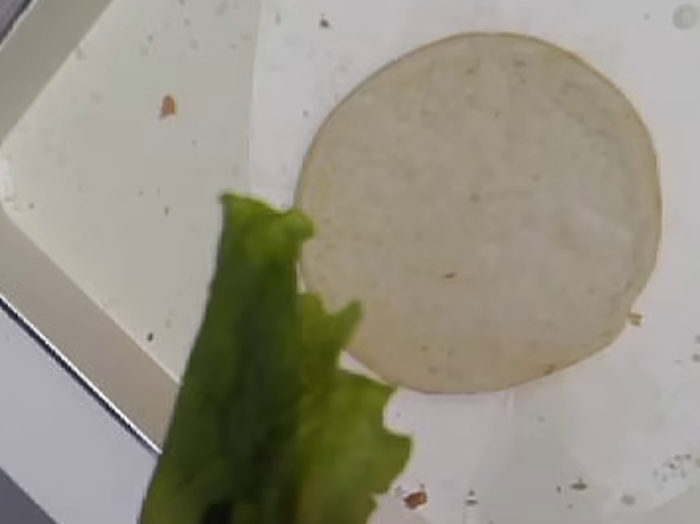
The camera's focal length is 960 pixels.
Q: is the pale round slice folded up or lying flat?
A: it's lying flat.
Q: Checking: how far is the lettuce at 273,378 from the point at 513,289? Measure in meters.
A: 0.167 m.
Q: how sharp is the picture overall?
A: a bit soft and blurry
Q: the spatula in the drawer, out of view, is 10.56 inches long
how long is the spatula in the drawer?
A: the spatula in the drawer is 10.56 inches long.
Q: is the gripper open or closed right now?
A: can't tell, gripper not visible
